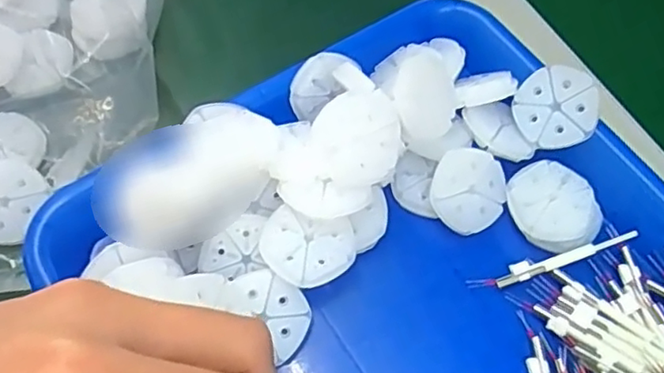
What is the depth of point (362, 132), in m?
0.259
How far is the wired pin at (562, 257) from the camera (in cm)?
28.1
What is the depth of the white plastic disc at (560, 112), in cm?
29.1
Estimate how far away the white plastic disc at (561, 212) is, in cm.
28.7
